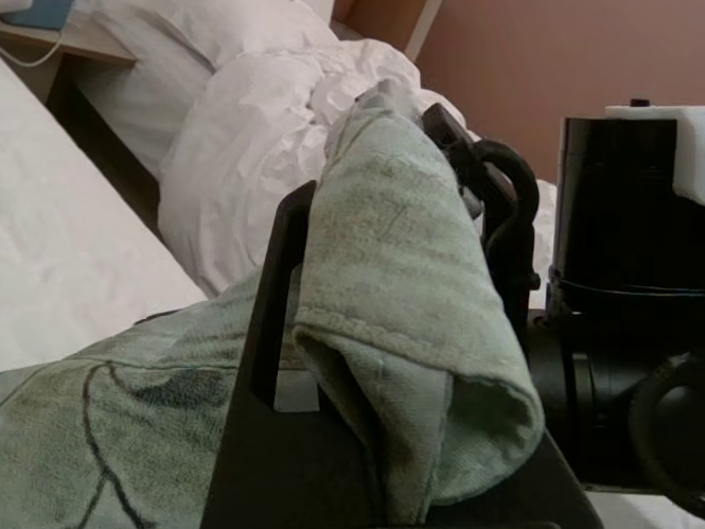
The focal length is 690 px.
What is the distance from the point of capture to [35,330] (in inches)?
22.10

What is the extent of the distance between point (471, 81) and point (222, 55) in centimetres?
124.5

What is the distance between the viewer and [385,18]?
2.475 m

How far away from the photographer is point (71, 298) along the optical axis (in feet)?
2.025

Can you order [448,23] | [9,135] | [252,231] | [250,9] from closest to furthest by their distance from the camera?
[9,135], [252,231], [250,9], [448,23]

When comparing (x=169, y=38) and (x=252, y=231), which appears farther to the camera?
(x=169, y=38)

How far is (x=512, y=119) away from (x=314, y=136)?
126.6 centimetres

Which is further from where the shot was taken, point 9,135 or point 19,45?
point 19,45

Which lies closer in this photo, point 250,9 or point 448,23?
point 250,9

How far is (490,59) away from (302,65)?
117.2 centimetres

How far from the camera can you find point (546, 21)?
7.575 ft

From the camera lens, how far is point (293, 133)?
50.36 inches

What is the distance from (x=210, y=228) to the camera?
4.011 feet

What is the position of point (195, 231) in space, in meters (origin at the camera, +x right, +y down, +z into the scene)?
(-0.291, -0.061, 1.233)

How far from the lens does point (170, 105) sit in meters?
1.494

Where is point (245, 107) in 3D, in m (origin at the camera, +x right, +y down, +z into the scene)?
(-0.210, -0.302, 1.294)

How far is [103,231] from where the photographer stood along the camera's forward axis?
0.736 meters

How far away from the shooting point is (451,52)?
250.6 cm

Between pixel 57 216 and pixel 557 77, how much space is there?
1940mm

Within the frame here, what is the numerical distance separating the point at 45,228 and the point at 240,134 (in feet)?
2.072

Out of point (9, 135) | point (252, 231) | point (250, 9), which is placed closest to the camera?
point (9, 135)

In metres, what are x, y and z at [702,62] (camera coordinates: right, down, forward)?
(1.003, -0.589, 2.069)

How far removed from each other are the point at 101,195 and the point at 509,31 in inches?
75.45
